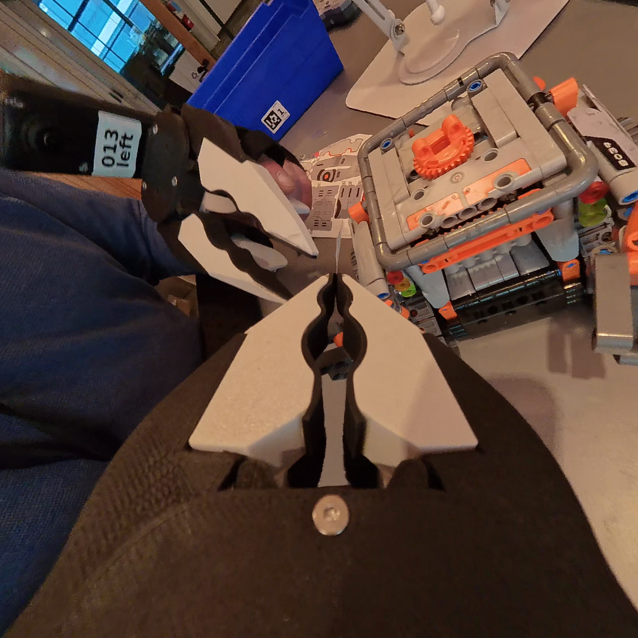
Question: The spot at (385,383) — depth?
Answer: 7.8 centimeters

Question: how far away is the spot at (316,48) from the spot at (63,310)
Answer: 47.4 centimeters

Question: What depth does the camera see the spot at (454,69) at?
Answer: 30.6 centimeters

Question: How much distance separates the camera from the spot at (63,310)?
Answer: 28.1 centimeters

Question: Which of these is closer to the viewer: the spot at (316,48) or the spot at (448,228)?
Answer: the spot at (448,228)

